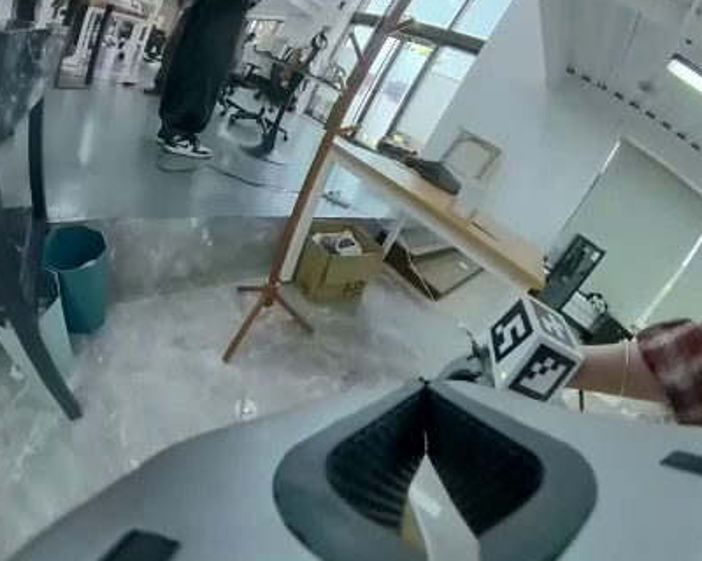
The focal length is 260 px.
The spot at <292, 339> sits 1.17 meters from the camera.
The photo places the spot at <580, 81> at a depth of 2.00 meters.
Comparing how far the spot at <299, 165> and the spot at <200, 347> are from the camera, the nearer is the spot at <200, 347>.
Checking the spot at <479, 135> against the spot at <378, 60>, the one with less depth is the spot at <479, 135>.
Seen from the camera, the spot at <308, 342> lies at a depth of 1.19 meters.
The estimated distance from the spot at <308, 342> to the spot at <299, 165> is 1.60 meters.
